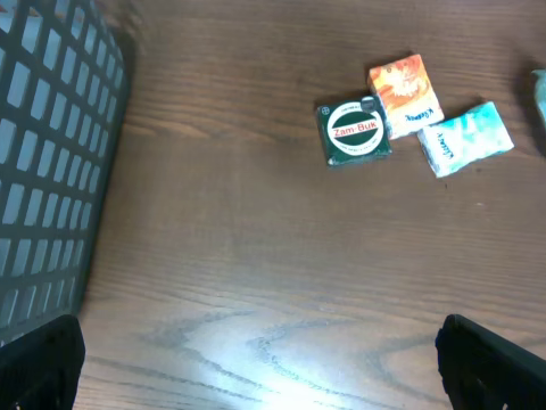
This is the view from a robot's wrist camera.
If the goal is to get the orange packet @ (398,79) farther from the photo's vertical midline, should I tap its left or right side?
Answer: left
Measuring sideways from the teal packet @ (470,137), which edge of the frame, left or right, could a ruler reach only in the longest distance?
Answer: left
